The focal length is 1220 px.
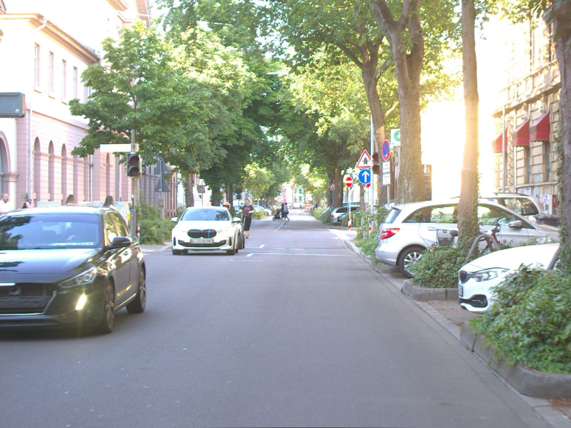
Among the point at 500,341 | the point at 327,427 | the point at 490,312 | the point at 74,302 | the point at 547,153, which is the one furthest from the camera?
the point at 547,153

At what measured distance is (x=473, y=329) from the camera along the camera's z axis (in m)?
14.4

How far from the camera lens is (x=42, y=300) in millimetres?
13282

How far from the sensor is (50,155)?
181 feet

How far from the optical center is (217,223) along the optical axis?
3493 centimetres

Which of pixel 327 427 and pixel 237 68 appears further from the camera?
pixel 237 68

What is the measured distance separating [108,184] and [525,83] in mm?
28439

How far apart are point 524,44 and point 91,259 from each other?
35.9m

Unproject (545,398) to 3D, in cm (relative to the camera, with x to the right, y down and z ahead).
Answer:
(195, 137, 915)

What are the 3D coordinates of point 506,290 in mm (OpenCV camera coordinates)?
(2156, 746, 11912)

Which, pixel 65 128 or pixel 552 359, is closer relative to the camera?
pixel 552 359

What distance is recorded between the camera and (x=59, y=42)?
5658 cm

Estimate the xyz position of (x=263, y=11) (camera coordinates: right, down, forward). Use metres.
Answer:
(-0.68, -6.25, 37.99)

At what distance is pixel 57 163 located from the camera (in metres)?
56.3

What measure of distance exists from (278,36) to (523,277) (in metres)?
26.4

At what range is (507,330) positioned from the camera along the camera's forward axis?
34.6 ft

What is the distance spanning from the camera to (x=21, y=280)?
43.7ft

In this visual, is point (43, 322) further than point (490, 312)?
No

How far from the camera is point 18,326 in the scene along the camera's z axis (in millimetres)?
13360

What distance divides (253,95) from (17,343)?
54.5 meters

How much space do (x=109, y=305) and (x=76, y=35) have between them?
4655 cm

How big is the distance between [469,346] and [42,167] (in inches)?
1655

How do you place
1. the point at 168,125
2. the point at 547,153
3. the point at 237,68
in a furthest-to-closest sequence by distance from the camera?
the point at 237,68 → the point at 168,125 → the point at 547,153
